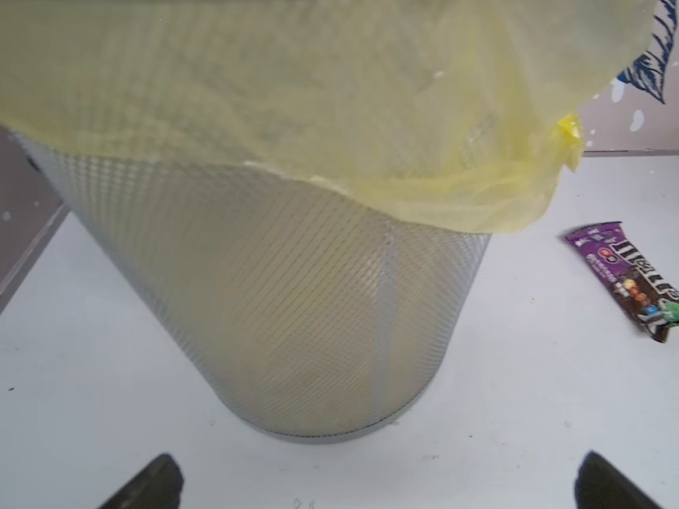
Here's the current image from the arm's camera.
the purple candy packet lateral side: right
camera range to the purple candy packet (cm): 34.3
